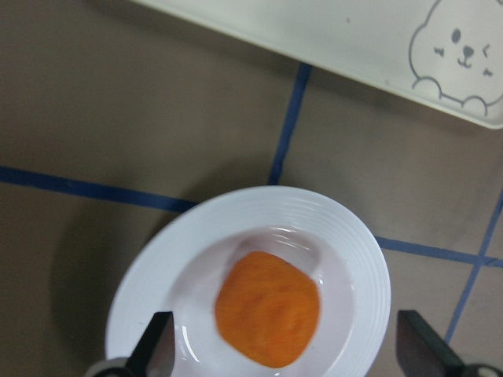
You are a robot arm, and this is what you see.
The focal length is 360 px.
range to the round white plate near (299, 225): 26.7 cm.
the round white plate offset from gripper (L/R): Right by 2.1 cm.
